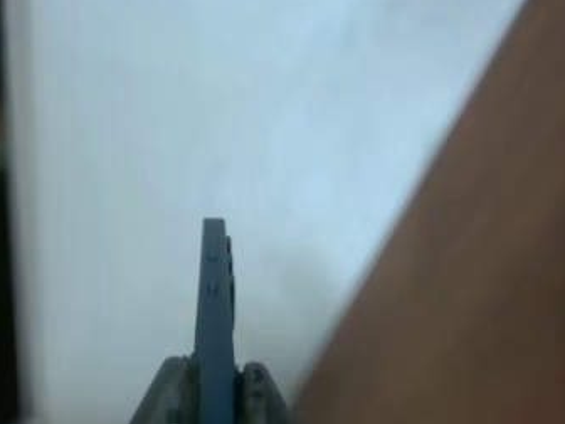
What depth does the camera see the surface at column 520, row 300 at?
40.2 centimetres

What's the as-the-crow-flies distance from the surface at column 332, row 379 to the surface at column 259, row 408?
65.3 centimetres

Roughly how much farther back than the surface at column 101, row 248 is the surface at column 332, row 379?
13.8 centimetres

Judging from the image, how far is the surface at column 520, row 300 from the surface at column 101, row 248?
39.0 centimetres

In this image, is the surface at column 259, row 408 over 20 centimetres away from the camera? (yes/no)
no

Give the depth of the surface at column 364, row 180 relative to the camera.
54.8 centimetres

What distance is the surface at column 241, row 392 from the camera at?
8.0 centimetres

